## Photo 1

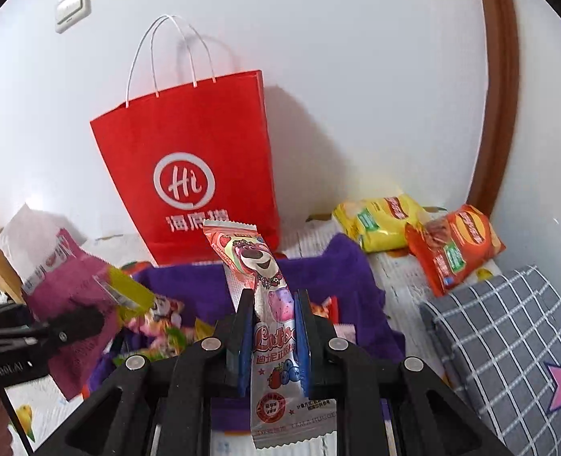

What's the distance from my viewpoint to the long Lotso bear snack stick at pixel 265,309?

0.103 metres

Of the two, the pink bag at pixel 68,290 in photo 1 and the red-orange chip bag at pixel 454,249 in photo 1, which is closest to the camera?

the pink bag

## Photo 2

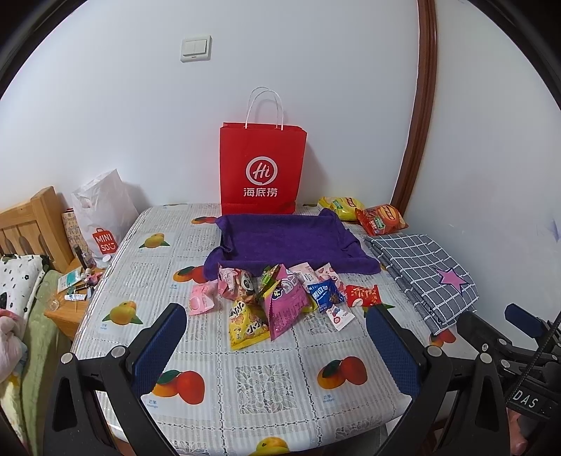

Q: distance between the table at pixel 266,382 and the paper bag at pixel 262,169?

0.495 metres

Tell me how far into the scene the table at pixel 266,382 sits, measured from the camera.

0.258 metres

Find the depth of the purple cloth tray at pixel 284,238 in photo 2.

0.561 metres

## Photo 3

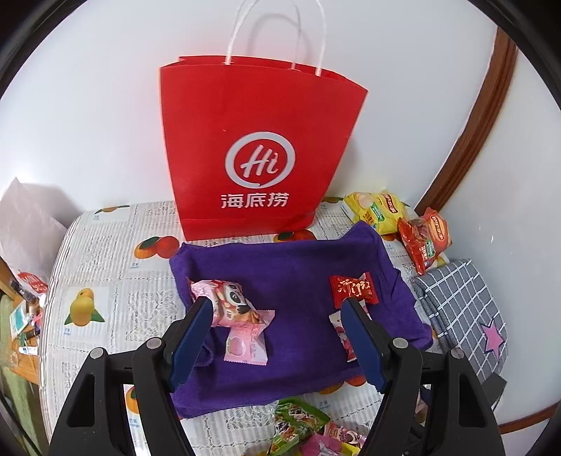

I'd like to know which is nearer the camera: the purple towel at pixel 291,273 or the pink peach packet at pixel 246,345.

the pink peach packet

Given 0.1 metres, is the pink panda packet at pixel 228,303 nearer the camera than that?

no

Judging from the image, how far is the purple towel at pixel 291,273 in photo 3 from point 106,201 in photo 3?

0.403 metres

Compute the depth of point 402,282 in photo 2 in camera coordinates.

0.438 metres

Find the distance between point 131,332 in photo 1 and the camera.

0.262 metres

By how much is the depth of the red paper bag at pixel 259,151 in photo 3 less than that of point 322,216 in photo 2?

0.393 metres

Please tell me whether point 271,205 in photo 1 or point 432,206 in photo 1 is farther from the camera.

point 432,206 in photo 1

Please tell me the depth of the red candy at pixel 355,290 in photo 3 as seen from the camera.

0.303 metres

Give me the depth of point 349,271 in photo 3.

0.349 metres

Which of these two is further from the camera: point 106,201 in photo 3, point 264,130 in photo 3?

point 106,201 in photo 3

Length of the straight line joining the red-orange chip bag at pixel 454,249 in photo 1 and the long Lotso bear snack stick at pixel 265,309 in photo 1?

0.326 metres

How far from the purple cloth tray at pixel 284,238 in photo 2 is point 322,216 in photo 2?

0.150 metres

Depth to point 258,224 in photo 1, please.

0.355 metres

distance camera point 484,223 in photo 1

0.313 metres

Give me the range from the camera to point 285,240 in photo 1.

0.434 metres

